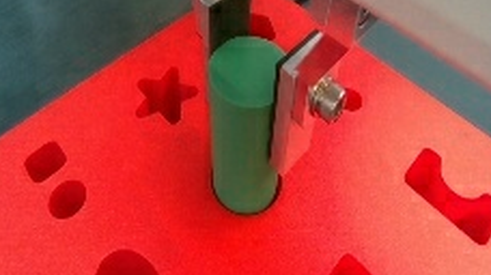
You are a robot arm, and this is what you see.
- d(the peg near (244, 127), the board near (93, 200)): 8.4 centimetres
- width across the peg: 2.4 centimetres
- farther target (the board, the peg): The board
